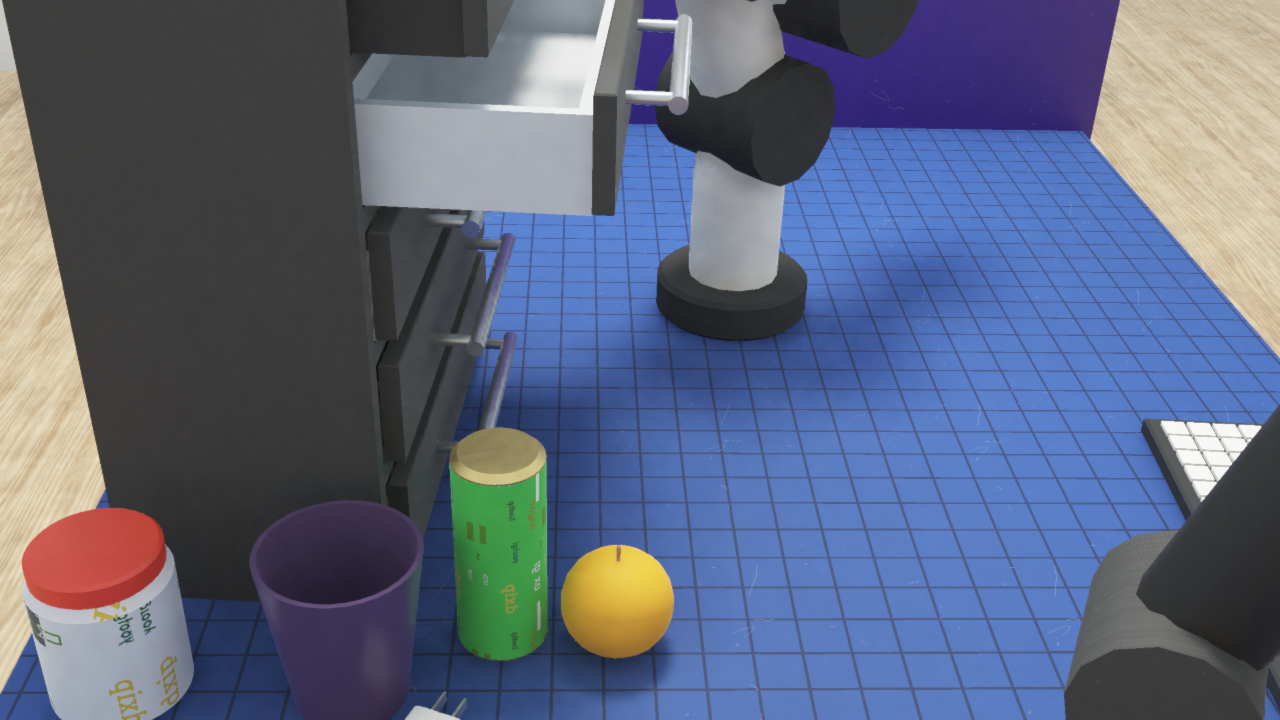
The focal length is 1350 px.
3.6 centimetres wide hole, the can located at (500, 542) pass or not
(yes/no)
no

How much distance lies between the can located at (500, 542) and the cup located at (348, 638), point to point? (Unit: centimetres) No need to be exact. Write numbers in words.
ten centimetres

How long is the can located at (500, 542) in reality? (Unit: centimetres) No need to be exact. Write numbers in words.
fourteen centimetres

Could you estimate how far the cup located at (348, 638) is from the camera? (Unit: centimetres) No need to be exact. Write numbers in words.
sixty-nine centimetres

